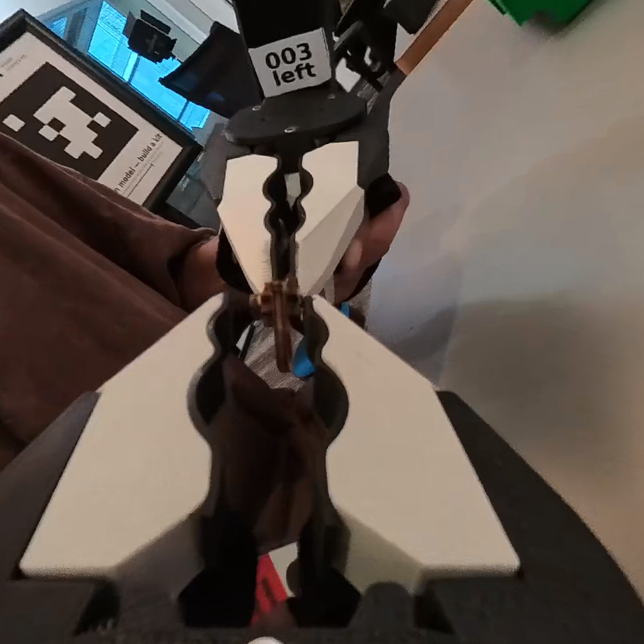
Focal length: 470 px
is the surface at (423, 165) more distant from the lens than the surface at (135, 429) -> Yes
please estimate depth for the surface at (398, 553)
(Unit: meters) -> Approx. 0.065 metres
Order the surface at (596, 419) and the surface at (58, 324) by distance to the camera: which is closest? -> The surface at (596, 419)
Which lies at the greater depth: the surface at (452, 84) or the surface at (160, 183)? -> The surface at (160, 183)
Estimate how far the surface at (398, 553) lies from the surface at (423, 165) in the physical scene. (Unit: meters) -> Approx. 0.435 metres
